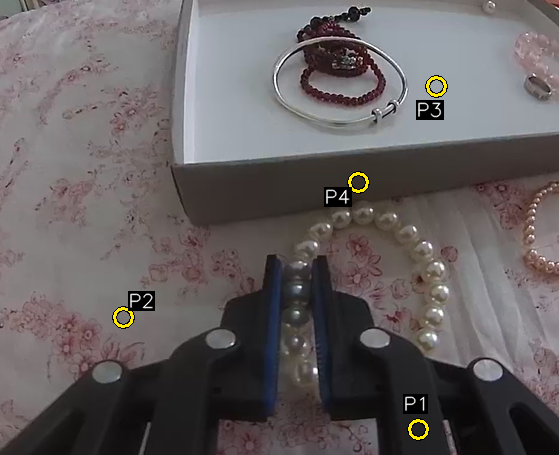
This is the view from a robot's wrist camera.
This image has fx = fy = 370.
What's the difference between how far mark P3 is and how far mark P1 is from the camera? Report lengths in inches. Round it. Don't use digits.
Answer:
five inches
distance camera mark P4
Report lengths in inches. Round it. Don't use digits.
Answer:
five inches
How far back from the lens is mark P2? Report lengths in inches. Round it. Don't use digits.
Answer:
five inches
